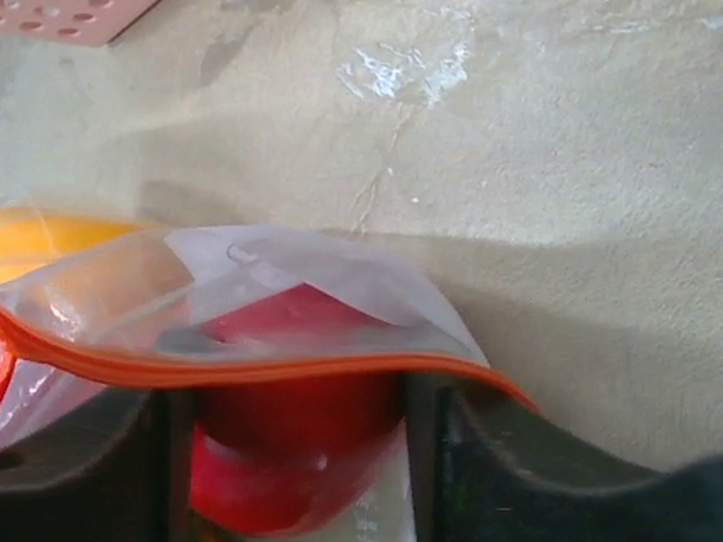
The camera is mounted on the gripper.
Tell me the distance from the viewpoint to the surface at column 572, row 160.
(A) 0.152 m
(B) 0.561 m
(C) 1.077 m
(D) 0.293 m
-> A
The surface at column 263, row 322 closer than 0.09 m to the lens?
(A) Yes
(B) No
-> B
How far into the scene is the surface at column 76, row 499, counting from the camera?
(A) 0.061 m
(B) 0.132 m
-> A
